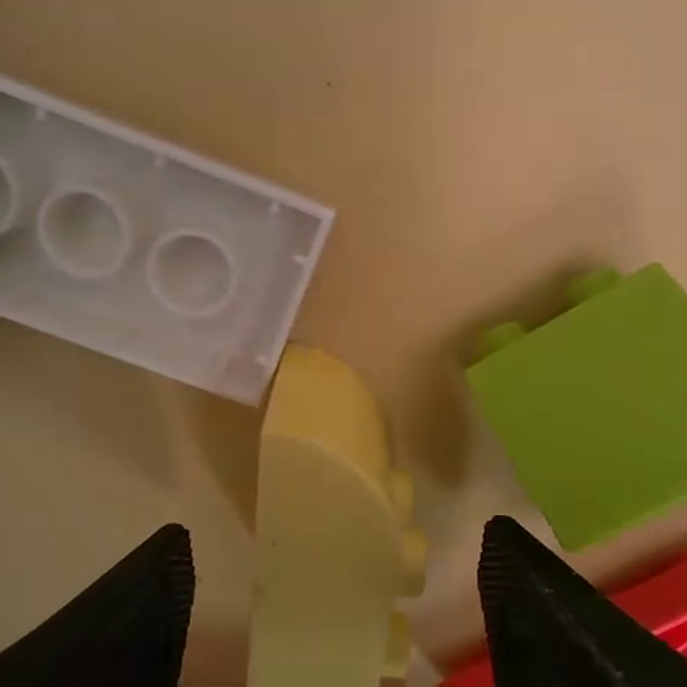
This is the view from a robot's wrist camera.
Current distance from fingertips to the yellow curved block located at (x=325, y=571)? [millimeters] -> Approximately 20 mm.
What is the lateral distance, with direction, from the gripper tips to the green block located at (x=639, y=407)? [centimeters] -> 4.1 cm right, approximately.
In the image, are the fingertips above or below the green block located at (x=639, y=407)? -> The fingertips appear below the green block located at (x=639, y=407) in the image.
